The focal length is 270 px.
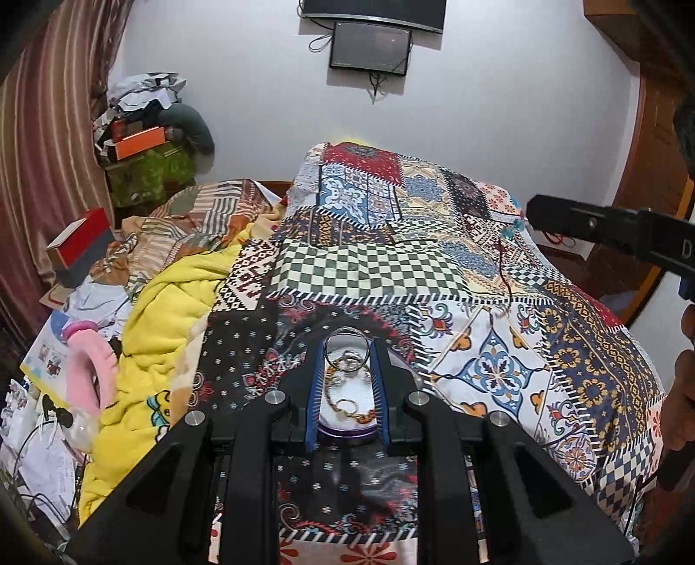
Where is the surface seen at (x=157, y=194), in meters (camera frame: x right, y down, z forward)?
(-0.996, -0.450, 1.078)

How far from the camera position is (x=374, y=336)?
11.38 inches

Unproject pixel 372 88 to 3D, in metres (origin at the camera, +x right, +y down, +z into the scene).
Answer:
(0.128, -1.035, 1.167)

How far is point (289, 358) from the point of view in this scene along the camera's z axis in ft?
0.843

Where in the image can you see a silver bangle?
(347,353)

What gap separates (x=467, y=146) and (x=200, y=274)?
1559 mm

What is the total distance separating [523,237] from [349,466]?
0.790m

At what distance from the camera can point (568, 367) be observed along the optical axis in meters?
0.247

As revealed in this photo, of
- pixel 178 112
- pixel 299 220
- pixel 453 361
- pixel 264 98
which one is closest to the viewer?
pixel 453 361

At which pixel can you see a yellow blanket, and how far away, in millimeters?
[152,347], 294 millimeters

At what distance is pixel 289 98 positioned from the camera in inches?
47.65

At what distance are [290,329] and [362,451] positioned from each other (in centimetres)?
14.6

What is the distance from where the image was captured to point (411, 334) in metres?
0.298

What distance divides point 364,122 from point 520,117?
3.230 ft

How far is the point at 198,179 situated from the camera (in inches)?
59.14

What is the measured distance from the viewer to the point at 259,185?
0.913 m

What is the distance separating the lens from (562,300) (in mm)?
338

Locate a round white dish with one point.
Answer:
[347, 417]

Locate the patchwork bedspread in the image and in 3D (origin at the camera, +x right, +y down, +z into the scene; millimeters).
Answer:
[499,347], at (186, 83, 285)

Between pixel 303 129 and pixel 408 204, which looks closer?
pixel 408 204

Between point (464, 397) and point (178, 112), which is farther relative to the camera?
point (178, 112)
